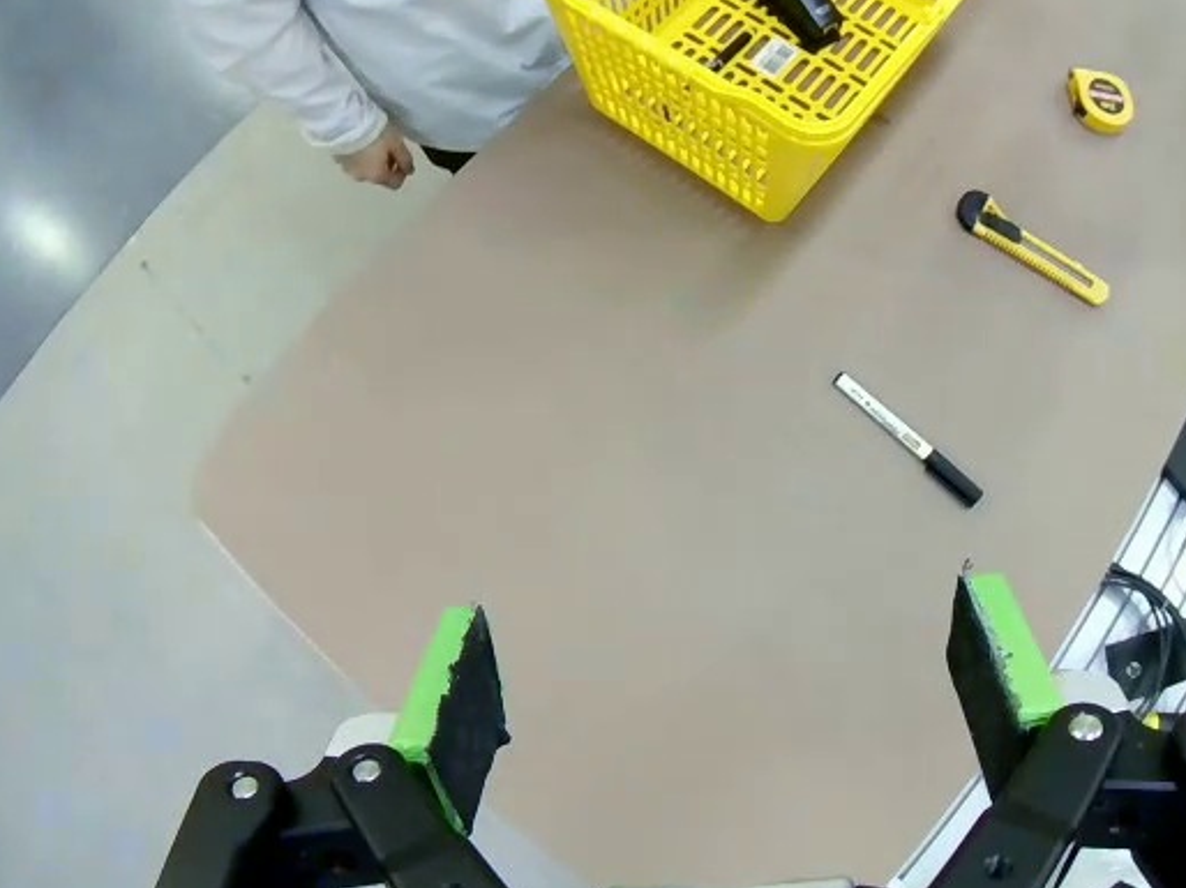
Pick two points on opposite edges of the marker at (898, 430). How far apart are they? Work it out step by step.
Actual span ≈ 13.7 cm
Opposite edges: (837, 376), (976, 500)
Apparent span = sqrt((976 - 837)^2 + (500 - 376)^2) = 186 px
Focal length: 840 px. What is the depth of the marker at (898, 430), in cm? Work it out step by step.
Distance = focal length * actual span / apparent span = 840 * 13.7 / 186 = 61.9 cm
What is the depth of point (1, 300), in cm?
158.3
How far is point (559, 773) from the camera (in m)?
0.517
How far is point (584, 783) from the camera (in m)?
0.515
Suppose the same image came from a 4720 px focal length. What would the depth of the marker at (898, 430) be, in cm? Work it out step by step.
Distance = focal length * actual span / apparent span = 4720 * 13.7 / 186 = 347.7 cm
